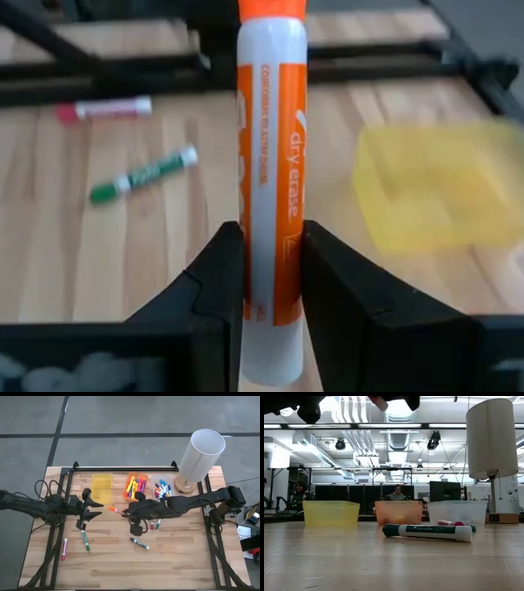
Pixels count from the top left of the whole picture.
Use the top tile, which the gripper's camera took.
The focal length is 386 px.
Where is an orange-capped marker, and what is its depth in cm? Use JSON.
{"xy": [271, 144], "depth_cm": 9.3}
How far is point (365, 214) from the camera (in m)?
0.41
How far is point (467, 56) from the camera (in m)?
0.57
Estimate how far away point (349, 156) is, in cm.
47.2
